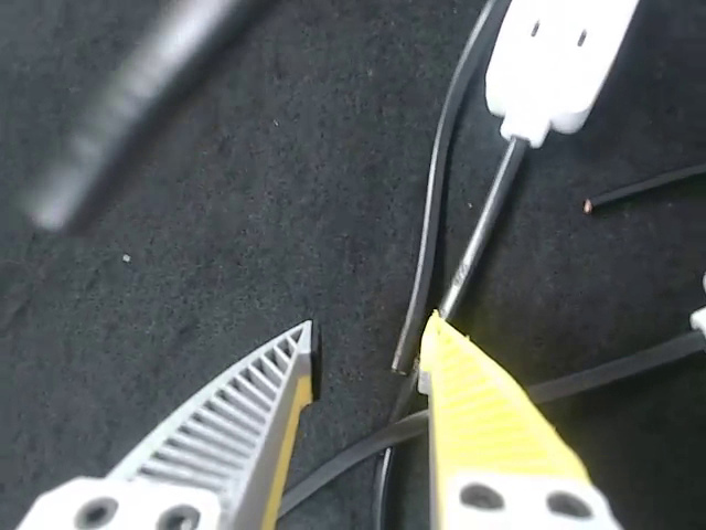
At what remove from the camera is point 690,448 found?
11.9cm

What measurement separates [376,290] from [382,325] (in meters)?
0.010

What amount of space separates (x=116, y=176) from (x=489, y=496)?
16.0cm

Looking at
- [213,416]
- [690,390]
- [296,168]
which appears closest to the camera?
[213,416]

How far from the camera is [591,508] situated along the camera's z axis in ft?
0.238

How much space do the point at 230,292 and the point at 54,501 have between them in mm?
92

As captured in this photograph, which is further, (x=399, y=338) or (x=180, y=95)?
(x=180, y=95)

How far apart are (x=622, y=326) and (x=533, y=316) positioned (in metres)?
0.021

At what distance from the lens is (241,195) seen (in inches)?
6.44

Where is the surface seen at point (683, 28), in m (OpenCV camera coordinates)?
(0.091, -0.066, 0.137)

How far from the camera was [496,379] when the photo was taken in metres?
0.106

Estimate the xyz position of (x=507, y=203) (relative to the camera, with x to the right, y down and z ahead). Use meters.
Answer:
(0.044, -0.018, 0.140)

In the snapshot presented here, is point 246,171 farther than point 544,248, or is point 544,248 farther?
point 246,171

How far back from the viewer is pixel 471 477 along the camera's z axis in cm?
8.1

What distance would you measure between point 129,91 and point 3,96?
60 mm

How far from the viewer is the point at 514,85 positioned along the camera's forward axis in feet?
0.431

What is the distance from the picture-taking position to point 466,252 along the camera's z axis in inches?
5.44

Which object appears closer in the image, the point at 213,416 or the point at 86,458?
the point at 213,416

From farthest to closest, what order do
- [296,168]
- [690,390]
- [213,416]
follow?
[296,168]
[690,390]
[213,416]

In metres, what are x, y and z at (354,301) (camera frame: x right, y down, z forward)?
(0.001, 0.010, 0.147)

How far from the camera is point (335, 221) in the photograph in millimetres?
153

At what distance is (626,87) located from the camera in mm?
138
